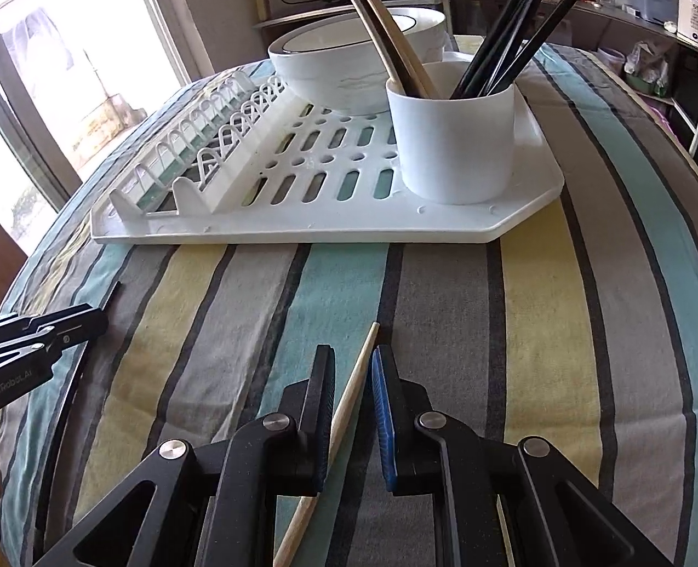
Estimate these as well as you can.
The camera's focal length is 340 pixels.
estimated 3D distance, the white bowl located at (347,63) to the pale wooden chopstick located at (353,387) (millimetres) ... 199
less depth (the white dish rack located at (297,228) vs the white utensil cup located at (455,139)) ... white utensil cup
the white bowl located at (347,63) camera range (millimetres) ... 193
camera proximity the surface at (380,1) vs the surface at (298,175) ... surface at (380,1)
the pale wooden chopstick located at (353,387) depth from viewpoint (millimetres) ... 132
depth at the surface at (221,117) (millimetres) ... 318
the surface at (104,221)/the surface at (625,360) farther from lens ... surface at (104,221)
